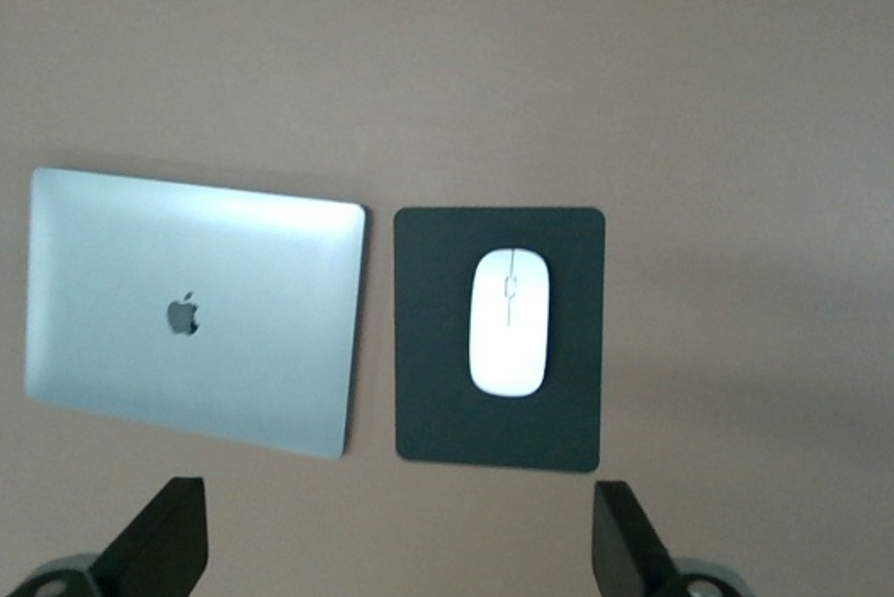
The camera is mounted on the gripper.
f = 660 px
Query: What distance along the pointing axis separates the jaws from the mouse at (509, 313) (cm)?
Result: Still 34 cm.
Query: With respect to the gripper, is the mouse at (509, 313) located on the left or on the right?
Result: right
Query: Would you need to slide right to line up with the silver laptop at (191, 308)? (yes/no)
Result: no
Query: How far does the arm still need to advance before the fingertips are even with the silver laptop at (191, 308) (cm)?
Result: Looks like 39 cm.
